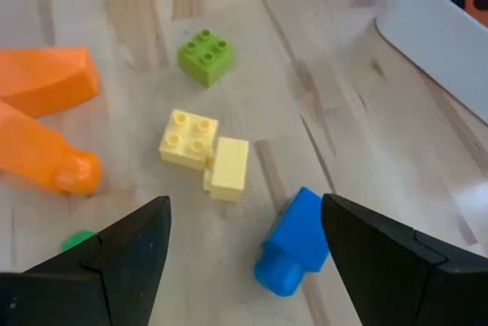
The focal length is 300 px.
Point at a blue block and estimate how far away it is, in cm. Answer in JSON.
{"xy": [294, 240], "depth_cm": 16.2}
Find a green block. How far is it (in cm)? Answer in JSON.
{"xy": [207, 54], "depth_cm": 21.8}
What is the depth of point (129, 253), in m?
0.07
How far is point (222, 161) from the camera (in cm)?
17.6
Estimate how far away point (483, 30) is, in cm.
20.0
